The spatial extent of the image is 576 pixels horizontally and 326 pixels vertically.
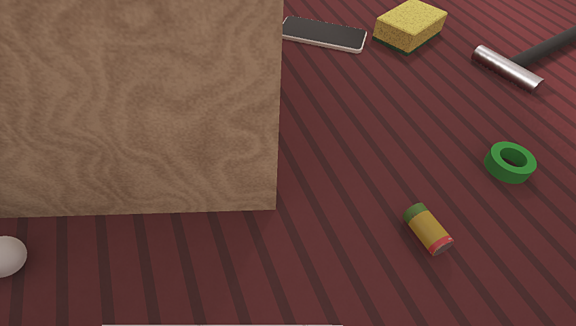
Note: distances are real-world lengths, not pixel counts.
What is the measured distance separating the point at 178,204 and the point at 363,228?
0.649ft

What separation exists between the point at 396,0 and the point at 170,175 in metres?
0.631

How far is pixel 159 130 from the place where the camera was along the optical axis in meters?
0.302

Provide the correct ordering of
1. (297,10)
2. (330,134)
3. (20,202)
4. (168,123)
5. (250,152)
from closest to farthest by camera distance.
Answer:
(168,123) → (250,152) → (20,202) → (330,134) → (297,10)

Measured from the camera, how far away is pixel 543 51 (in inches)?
23.83

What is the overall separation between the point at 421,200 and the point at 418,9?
1.286 ft

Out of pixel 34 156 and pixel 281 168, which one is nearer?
pixel 34 156

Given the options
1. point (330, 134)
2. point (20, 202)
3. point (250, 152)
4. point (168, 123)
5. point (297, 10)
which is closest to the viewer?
point (168, 123)

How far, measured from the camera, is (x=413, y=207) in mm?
382

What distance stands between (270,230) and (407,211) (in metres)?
0.146

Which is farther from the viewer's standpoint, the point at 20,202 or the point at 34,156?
the point at 20,202

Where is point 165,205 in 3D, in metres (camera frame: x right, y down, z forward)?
(-0.128, 0.044, 0.382)

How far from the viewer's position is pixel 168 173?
0.344 m

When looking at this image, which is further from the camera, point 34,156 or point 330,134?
point 330,134

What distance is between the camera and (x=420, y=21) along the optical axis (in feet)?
2.015

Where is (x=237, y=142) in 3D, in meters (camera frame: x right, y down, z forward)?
(-0.044, -0.018, 0.319)

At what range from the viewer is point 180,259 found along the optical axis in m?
0.359

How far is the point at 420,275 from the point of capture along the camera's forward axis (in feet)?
1.180

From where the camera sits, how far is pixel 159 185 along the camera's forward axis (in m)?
0.357

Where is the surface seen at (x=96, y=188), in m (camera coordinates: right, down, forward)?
(-0.186, 0.025, 0.354)

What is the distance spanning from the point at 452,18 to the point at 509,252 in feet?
1.668

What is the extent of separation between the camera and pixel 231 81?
0.270m

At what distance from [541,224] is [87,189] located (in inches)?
18.89
